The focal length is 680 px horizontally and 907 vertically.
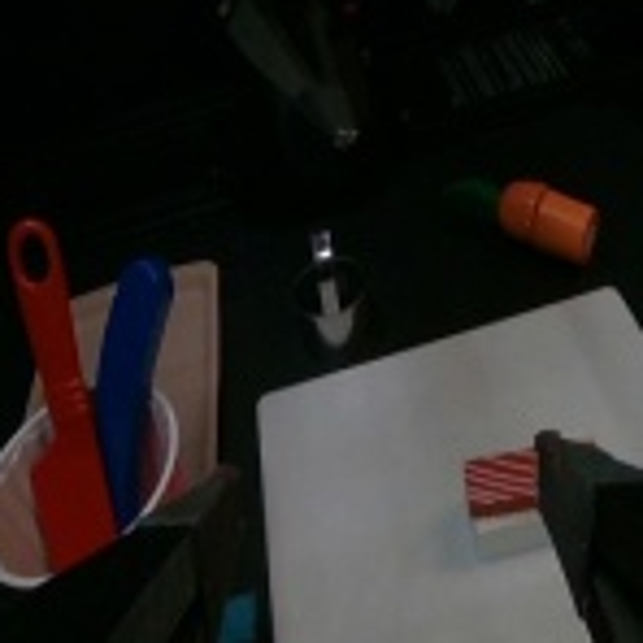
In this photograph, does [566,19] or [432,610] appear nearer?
[432,610]

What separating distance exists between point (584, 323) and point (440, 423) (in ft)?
0.41

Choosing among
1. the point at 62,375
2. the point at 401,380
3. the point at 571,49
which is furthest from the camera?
the point at 571,49

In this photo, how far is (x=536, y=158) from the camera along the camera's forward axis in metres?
0.62

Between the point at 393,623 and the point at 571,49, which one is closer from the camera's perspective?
the point at 393,623

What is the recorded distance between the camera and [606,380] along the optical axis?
447mm

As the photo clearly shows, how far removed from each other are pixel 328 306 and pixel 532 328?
0.494 feet

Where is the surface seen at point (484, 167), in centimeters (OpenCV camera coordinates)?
(15.1, -10.7, 62.6)

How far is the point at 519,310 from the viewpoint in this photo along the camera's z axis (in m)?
0.51

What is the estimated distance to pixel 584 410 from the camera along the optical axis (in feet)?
1.43

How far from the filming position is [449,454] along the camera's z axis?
43.9 centimetres

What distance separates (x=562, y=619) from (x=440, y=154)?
1.250 ft

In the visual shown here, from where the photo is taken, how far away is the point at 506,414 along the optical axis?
44.7 centimetres

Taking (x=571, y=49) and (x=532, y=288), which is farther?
(x=571, y=49)

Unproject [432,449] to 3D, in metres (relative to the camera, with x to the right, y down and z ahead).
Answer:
(0.073, 0.064, 0.443)

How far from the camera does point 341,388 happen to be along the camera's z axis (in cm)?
49.4

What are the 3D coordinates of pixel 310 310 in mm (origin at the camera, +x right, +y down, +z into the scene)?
(-8, -6, 526)

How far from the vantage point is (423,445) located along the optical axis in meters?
0.45

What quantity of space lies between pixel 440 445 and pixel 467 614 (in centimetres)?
9.7

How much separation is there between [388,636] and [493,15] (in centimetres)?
58.5

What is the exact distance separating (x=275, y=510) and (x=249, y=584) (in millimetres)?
42

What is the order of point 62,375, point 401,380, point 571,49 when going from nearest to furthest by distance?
point 62,375 < point 401,380 < point 571,49

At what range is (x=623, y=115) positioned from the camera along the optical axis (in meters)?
0.63
